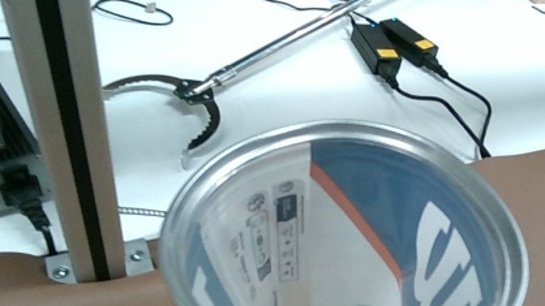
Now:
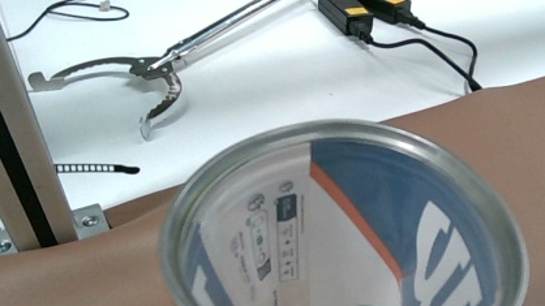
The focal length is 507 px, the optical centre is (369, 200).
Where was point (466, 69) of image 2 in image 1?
[478, 134]
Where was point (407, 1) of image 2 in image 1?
[435, 48]
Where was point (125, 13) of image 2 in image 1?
[169, 18]
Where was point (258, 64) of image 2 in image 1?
[290, 97]
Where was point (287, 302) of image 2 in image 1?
moved
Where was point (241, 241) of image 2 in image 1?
moved
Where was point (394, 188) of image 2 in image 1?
moved
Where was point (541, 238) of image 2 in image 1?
out of view
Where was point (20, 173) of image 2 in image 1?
[93, 226]
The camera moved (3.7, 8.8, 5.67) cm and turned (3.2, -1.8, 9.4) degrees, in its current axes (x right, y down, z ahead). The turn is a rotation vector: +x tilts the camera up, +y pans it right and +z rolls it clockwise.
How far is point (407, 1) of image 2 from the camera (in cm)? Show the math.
Match in image 1: (435, 48)
Lens distortion: small
Corrected for the turn = (435, 48) rotated by (-3.2, 1.8, -9.4) degrees = (427, 68)
Shift in y = 68 - 1 = 67 px
Pixels from centre = 68 - 200 = -132 px
Depth = (focal length × move down - pixels from centre × move ahead) / shift = (507 × 8.8 - (-132) × 5.67) / 67 = (4461.6 - (-748.44)) / 67 = 5210.04 / 67 = 77.8 cm
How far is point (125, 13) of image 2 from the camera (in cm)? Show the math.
Match in image 1: (169, 18)
Lens distortion: small
Corrected for the turn = (169, 18) rotated by (-3.2, 1.8, -9.4) degrees = (166, 84)
Shift in y = 84 - 13 = 71 px
Pixels from centre = 84 - 200 = -116 px
Depth = (focal length × move down - pixels from centre × move ahead) / shift = (507 × 8.8 - (-116) × 5.67) / 71 = (4461.6 - (-657.72)) / 71 = 5119.32 / 71 = 72.1 cm
